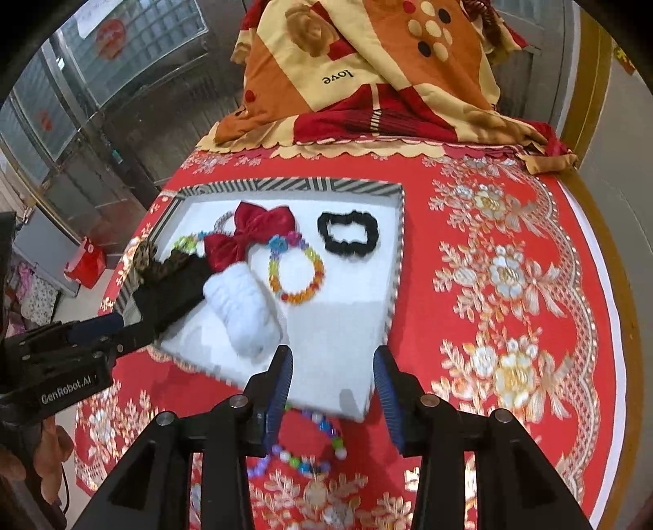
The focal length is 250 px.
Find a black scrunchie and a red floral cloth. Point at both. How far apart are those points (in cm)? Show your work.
Black scrunchie: pixel (336, 247), depth ≈ 24.6 cm
Red floral cloth: pixel (502, 319), depth ≈ 19.7 cm
Gap in the image plane ≈ 17.1 cm
Depth gap = 24.6 − 19.7 = 4.9 cm
Total distance = √(gap in the image plane² + depth gap²) = √(17.1² + 4.9²) = 17.8 cm
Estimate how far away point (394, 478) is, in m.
0.15
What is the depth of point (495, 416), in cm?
6.4
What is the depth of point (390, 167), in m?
0.31
